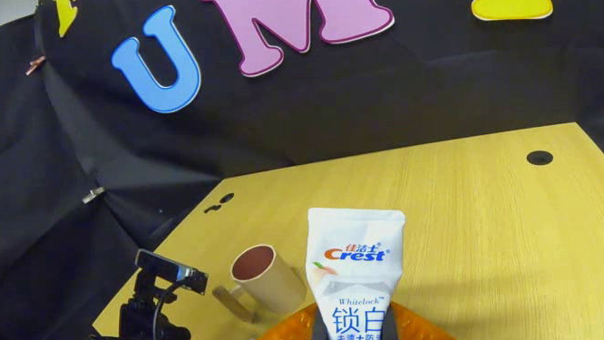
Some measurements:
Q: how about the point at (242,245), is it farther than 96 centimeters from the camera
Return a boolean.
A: false
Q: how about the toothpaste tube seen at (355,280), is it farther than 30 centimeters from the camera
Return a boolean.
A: false
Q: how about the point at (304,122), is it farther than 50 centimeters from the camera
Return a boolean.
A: true
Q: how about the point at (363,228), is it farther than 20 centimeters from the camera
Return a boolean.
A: false
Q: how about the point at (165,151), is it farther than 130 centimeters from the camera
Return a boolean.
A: false
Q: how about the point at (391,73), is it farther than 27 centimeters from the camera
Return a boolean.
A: true
